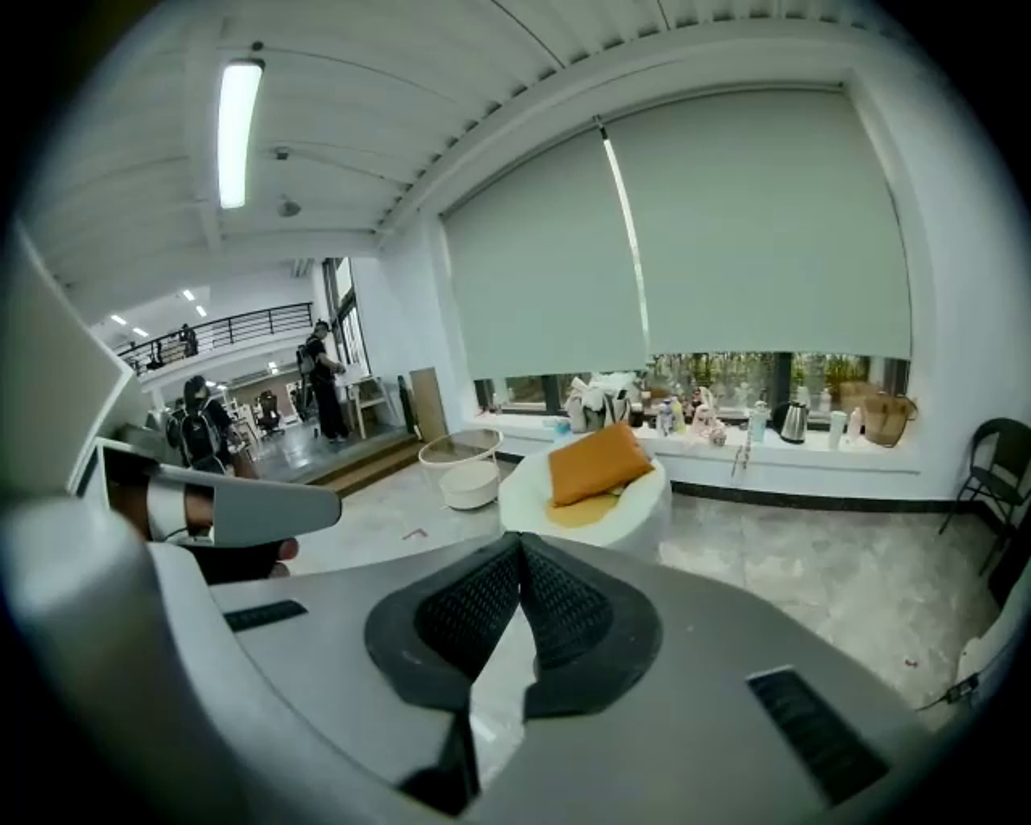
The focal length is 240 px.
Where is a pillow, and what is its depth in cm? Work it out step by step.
Position in the image: (600, 461)
Edge pixels: (551, 485), (639, 445)
Span in the image = √((639 - 551)² + (485 - 445)²) = 97 px
Actual span ≈ 51.7 cm
Depth = focal length · actual span / span in the image = 240 · 51.7 / 97 = 127.9 cm
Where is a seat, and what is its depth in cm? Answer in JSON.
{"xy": [637, 503], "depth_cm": 96.7}
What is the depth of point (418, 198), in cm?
185.9
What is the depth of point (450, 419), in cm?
274.9
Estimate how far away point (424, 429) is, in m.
3.138
